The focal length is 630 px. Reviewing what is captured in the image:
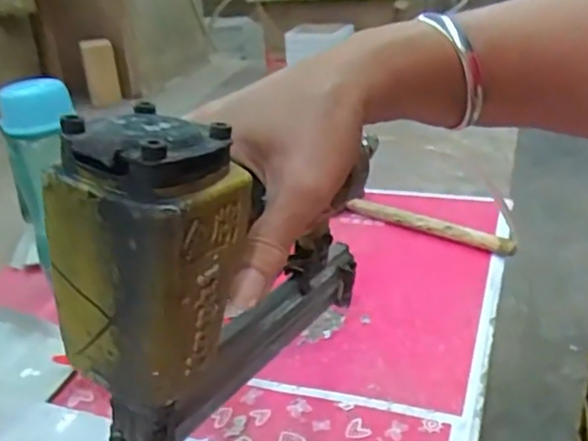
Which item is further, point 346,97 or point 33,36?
point 33,36

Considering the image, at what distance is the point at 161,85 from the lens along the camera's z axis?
1491 mm

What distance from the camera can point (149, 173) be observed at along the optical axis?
0.20 meters

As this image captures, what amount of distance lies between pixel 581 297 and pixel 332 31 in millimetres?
1114

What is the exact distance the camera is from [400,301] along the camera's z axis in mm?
650

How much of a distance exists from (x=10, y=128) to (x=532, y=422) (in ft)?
3.94

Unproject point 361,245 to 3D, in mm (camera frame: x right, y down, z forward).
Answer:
(82, 30, 756)

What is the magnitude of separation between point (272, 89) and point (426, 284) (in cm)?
44.6

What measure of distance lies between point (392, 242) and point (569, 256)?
137.9 centimetres

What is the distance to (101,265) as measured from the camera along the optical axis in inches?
8.48

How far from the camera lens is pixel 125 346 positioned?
0.23 meters

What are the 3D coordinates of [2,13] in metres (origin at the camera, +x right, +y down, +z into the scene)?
(-0.577, -0.410, 1.240)

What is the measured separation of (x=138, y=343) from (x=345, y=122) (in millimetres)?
128

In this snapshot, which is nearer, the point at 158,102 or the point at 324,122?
the point at 324,122

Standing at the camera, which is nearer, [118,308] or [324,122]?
[118,308]

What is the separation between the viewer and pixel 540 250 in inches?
77.56

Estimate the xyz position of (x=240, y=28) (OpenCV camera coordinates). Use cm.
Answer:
(-22.4, -81.0, 264.3)

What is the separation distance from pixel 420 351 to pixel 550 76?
321mm

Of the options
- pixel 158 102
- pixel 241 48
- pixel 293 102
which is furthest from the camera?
pixel 241 48

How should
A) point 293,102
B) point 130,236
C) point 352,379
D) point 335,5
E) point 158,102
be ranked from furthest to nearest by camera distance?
point 158,102, point 335,5, point 352,379, point 293,102, point 130,236

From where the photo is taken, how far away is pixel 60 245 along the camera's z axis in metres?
0.23

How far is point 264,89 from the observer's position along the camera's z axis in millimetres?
279

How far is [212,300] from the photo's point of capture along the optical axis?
9.31 inches
